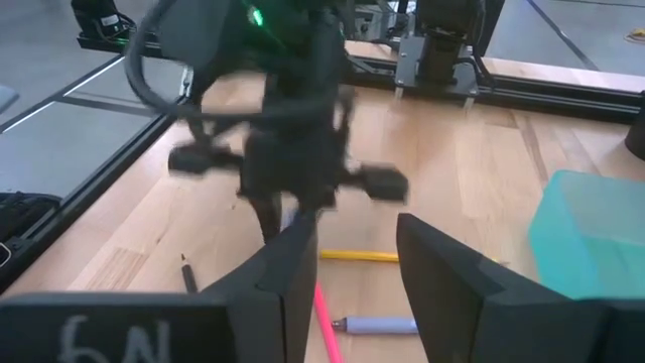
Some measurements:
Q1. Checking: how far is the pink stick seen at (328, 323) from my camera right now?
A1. ~10.0 in

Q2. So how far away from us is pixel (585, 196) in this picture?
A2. ~12.1 in

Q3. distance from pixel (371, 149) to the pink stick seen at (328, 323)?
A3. ~9.2 in

